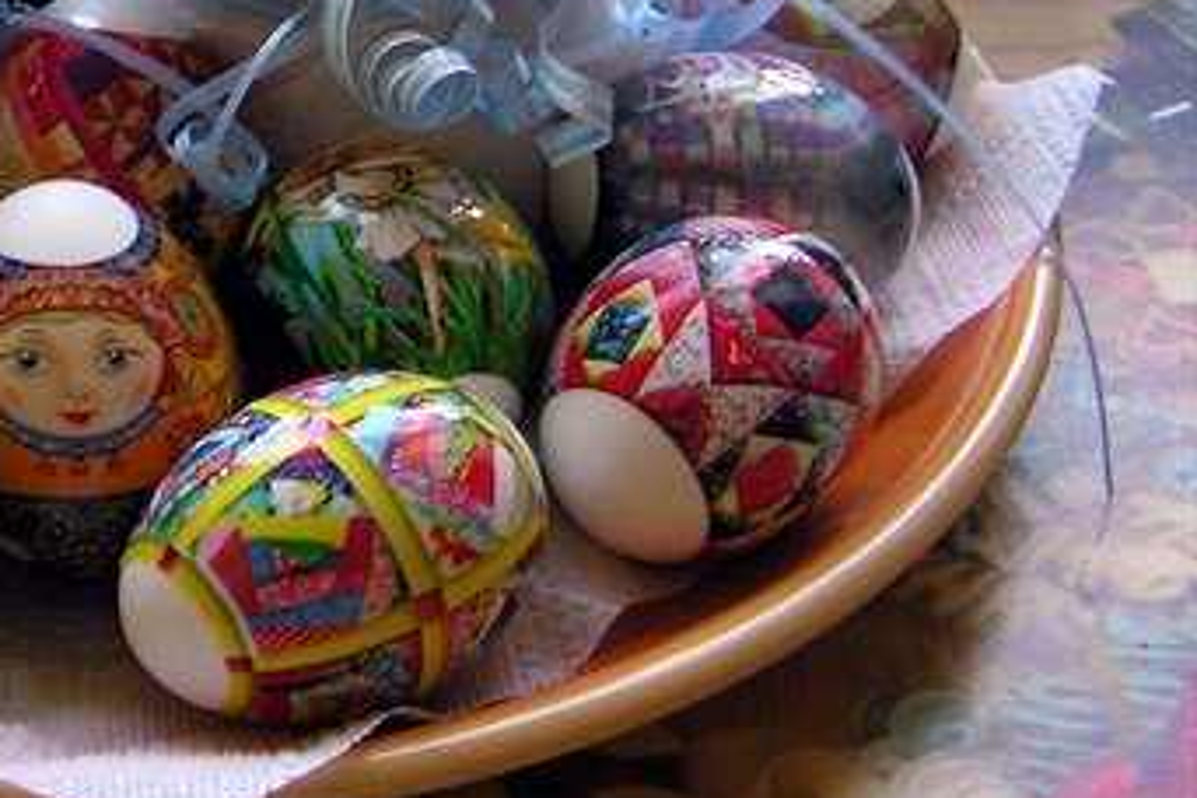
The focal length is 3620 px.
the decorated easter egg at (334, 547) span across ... 0.05 m
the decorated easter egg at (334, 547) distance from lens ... 0.48 m
